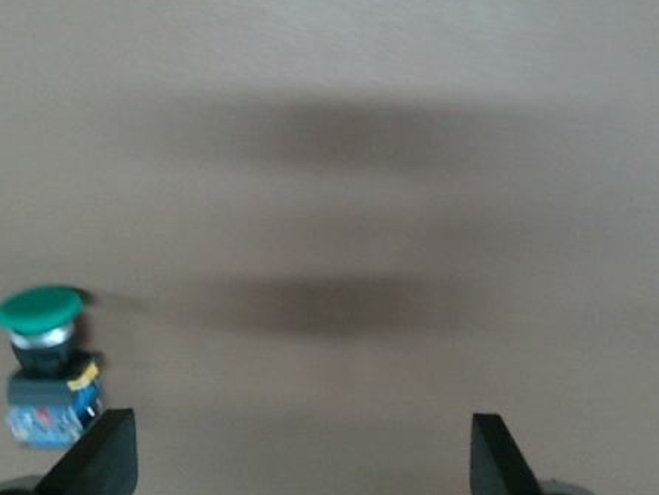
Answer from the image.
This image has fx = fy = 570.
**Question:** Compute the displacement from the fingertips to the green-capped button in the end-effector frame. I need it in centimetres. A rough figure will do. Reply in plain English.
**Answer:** Along the gripper's own axes, the green-capped button is offset from the fingertips by 14 centimeters left, 0 centimeters up and 11 centimeters forward.

